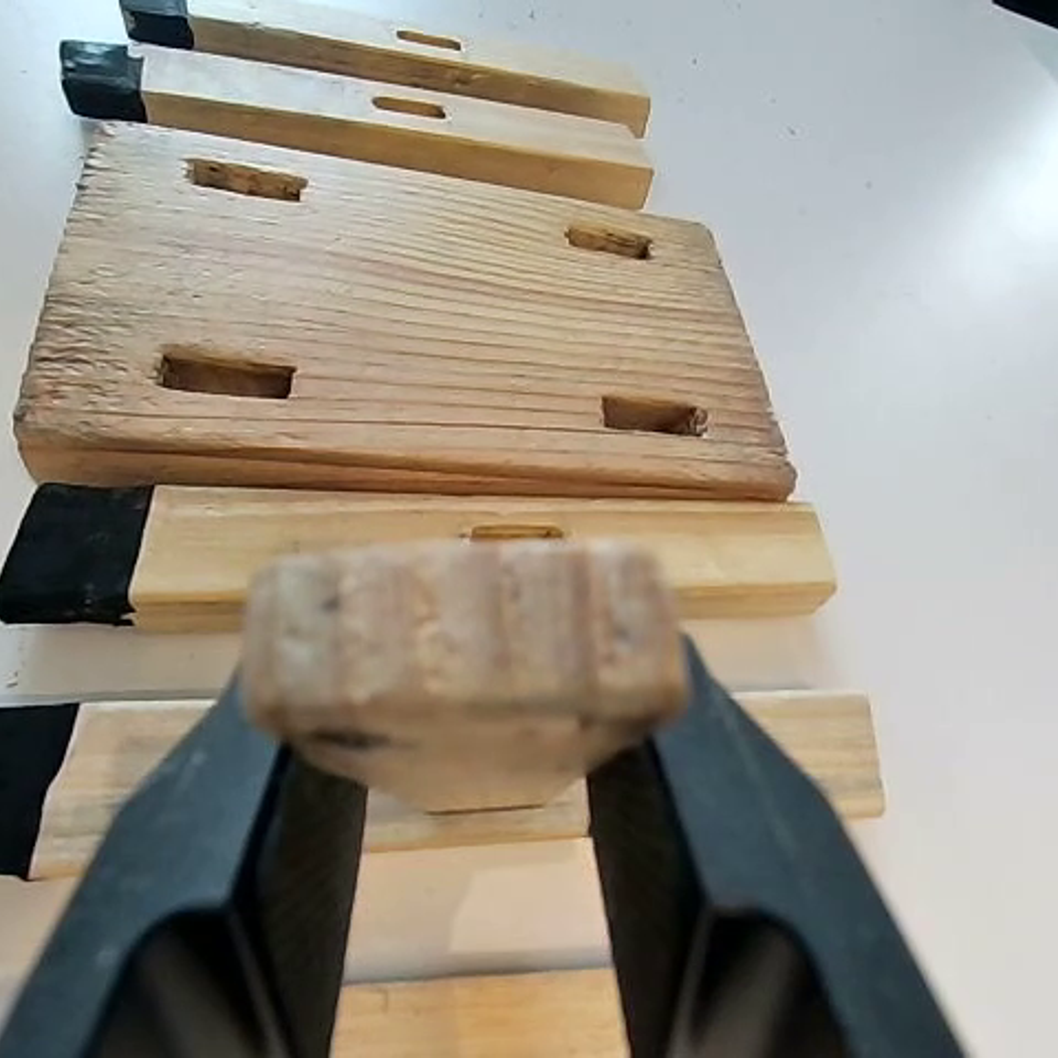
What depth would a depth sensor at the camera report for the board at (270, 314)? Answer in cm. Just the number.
17.6
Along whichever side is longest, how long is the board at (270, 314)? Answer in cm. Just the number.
20.2
